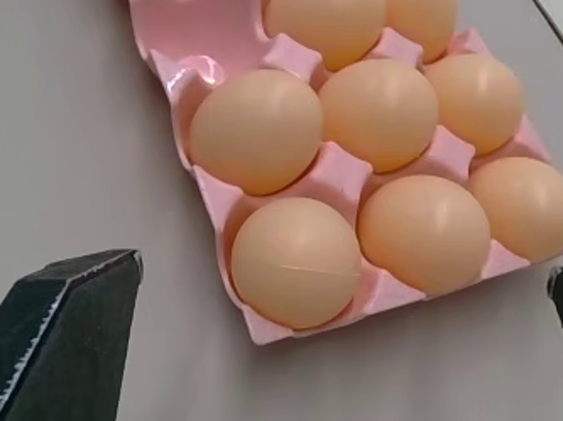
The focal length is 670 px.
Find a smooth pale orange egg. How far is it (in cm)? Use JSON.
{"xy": [531, 203], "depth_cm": 22.3}
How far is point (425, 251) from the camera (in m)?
0.203
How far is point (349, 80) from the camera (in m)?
0.225
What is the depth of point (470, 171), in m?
0.245
